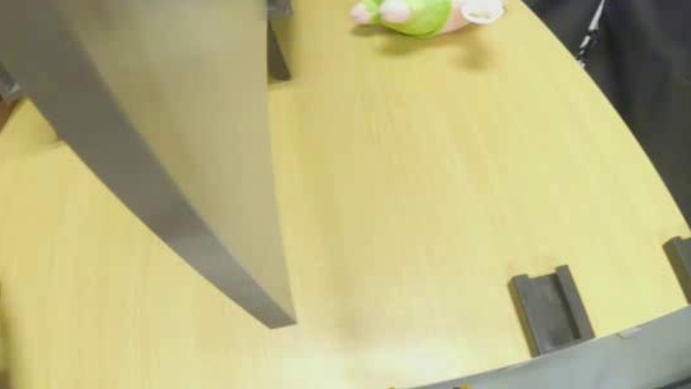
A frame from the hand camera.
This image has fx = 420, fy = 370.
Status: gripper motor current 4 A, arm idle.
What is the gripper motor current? 4 A
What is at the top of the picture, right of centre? It looks like a soft toy or doll in pink and bright green.
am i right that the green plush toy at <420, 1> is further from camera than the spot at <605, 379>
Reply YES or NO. NO
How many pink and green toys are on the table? There is one pink and green toy on the table.
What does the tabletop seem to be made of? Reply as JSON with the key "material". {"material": "wood or wood-effect laminate"}
